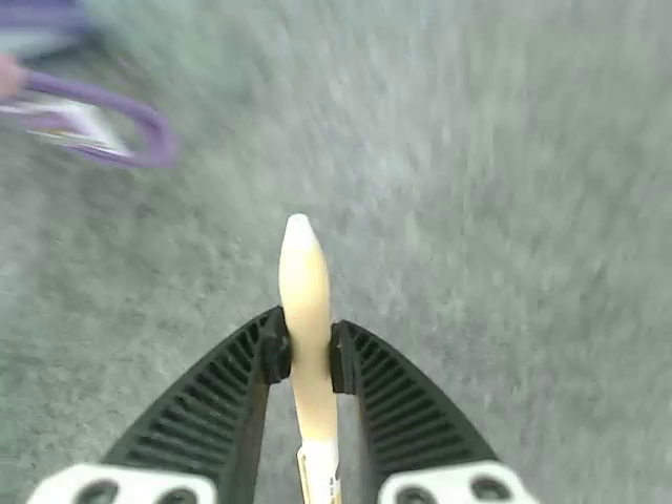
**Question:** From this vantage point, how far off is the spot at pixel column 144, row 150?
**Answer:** Close to 245mm.

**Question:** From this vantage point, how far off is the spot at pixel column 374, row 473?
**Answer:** Close to 79mm.

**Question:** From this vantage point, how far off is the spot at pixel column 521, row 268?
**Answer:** Close to 264mm.

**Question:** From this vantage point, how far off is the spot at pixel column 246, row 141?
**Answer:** Close to 248mm.

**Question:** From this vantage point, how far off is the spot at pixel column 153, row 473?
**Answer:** Close to 75mm.

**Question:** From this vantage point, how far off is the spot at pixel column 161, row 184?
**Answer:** Close to 247mm.

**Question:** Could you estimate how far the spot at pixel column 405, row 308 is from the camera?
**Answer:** Its depth is about 262mm.

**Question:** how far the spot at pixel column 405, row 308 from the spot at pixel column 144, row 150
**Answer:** That's roughly 161mm.

